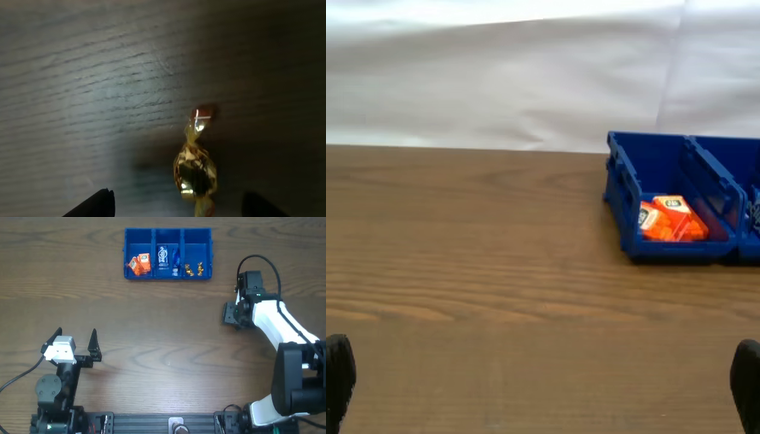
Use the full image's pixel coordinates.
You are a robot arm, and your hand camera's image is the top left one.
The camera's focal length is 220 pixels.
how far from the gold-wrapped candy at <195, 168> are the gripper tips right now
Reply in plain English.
The gap between the jaw tips and the gold-wrapped candy at <195, 168> is about 0.5 in.
